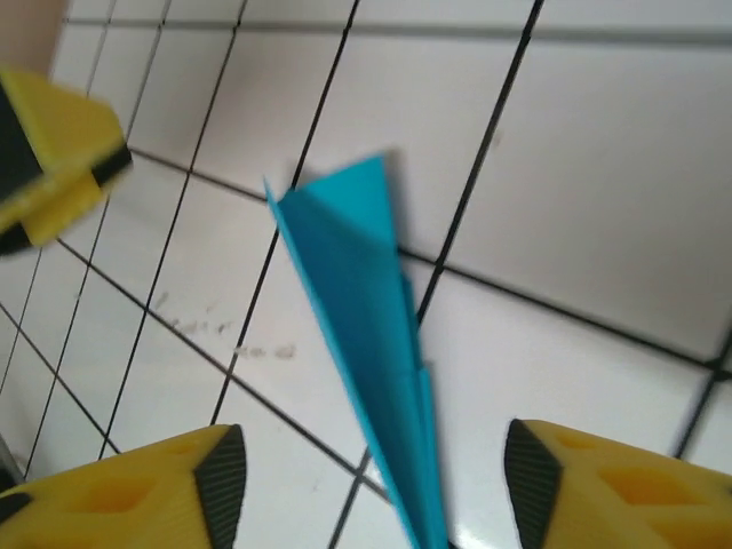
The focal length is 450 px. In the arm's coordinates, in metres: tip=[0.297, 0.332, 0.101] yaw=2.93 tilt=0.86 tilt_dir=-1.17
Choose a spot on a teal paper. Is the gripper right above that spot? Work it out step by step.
Teal paper: pixel (334, 222)
Spot straight below the gripper: (512, 410)
Offset right in the picture ≈ -0.077 m
Offset up in the picture ≈ 0.087 m
Picture right, in the arm's axes = (cos(yaw), sin(yaw)) = (cos(2.93), sin(2.93)) = (-0.978, 0.210)
Picture up, in the arm's axes = (-sin(yaw), cos(yaw)) = (-0.210, -0.978)
Move = offset right × picture right + offset up × picture up = -0.077 × (-0.978, 0.210) + 0.087 × (-0.210, -0.978) = (0.057, -0.101) m
Target = tip + move = (0.297, 0.332) + (0.057, -0.101) = (0.354, 0.231) m
Distance to move = √(0.057² + (-0.101)²) = 0.116 m
Lined up (within 0.02 m)? 0.116 ≥ 0.02, so no
